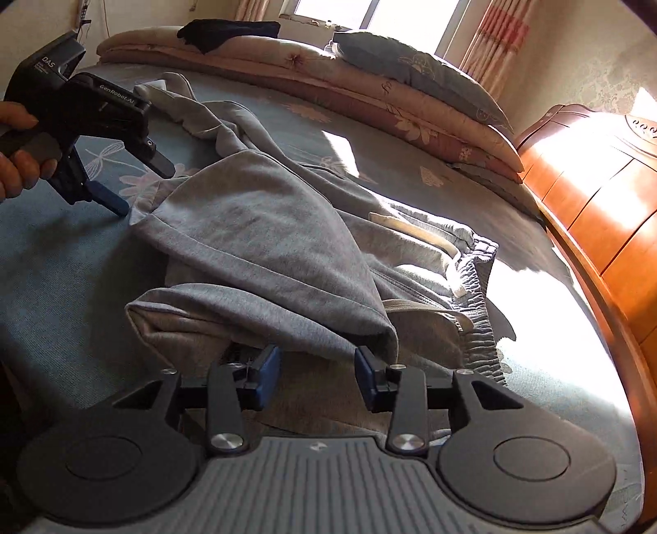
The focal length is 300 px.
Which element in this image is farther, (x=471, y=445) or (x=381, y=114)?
(x=381, y=114)

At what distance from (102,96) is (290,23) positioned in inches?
107.24

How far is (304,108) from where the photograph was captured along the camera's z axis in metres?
0.836

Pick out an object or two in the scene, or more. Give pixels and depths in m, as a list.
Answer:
- elastic waistband (480, 296): 0.307 m
- black garment (226, 32): 0.804 m
- pillow (418, 69): 0.797 m

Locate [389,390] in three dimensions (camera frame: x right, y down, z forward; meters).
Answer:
(0.024, 0.035, 0.094)

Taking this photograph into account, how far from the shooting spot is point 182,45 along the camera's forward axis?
838 millimetres

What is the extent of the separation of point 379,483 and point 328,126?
845 millimetres

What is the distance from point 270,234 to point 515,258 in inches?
21.73

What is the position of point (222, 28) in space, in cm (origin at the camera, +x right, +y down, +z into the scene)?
(-34.4, -92.8, 79.0)

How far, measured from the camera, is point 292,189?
0.285 meters

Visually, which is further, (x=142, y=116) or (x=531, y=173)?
(x=531, y=173)

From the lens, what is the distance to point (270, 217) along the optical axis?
0.830 feet

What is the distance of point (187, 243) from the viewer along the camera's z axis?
0.708 ft

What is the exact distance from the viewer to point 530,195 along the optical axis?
0.933 metres

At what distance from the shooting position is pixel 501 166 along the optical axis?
918 mm

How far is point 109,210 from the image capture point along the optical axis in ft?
0.915

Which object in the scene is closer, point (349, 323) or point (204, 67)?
point (349, 323)

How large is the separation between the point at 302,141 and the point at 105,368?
565 millimetres
